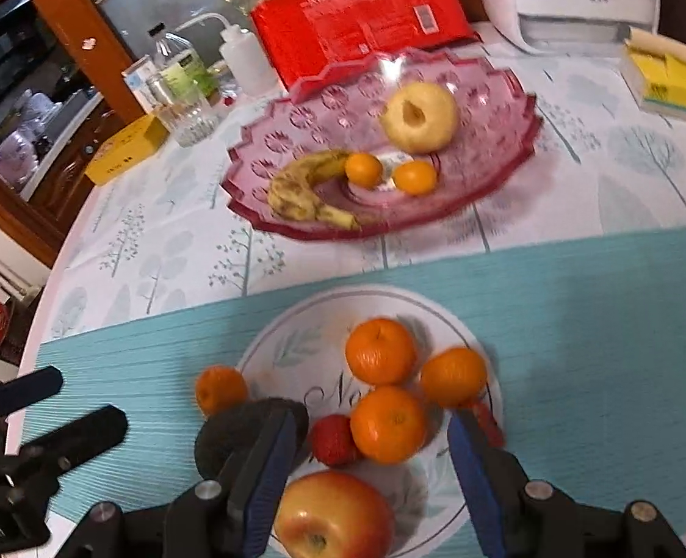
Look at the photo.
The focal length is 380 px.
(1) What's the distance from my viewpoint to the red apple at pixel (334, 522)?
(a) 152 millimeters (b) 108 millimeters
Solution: a
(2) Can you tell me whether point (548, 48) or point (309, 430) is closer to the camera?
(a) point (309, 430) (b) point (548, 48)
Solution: a
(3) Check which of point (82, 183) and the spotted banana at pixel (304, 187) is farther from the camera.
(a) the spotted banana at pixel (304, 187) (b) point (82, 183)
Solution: b
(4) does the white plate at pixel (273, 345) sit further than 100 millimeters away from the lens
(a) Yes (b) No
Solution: a
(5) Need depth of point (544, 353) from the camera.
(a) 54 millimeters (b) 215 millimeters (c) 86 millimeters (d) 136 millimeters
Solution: b
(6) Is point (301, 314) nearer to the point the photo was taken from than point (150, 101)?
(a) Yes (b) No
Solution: a
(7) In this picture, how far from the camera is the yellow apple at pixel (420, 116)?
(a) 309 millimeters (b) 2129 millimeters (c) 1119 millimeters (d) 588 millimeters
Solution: a
